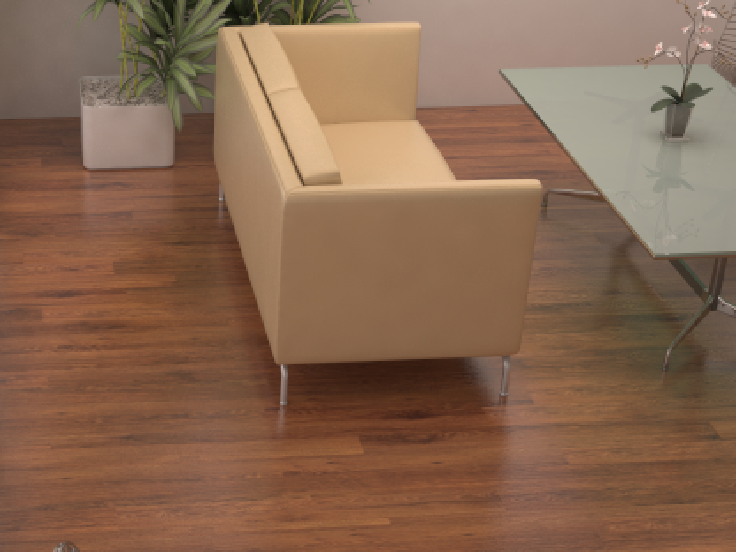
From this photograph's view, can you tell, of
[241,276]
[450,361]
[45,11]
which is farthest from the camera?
[45,11]

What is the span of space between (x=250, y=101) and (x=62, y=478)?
167cm

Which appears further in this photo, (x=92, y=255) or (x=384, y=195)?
(x=92, y=255)

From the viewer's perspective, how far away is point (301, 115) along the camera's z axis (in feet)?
18.4

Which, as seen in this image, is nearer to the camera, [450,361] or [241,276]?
[450,361]

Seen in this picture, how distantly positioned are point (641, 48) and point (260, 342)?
131 inches

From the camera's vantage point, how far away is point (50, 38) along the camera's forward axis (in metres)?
7.57

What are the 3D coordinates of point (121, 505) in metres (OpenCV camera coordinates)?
(-0.77, 0.72, 4.81)

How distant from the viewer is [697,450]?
5357mm

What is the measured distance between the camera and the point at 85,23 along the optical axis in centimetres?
758

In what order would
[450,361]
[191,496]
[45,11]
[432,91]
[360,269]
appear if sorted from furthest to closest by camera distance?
[432,91]
[45,11]
[450,361]
[360,269]
[191,496]

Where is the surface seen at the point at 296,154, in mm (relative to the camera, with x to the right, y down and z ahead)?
(-244, -409, 5315)

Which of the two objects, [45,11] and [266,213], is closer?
[266,213]

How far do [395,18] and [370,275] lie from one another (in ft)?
9.67

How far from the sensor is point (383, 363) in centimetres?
573

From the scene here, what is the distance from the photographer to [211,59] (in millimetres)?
7793

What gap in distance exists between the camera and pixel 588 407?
219 inches

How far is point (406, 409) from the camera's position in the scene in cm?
546

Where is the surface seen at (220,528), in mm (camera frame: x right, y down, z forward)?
(-450, 772, 4741)

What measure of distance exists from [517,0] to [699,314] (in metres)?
2.57

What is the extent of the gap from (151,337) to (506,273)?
136 centimetres

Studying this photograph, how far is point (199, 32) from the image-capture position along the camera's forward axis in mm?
6966

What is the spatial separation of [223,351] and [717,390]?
1755 millimetres
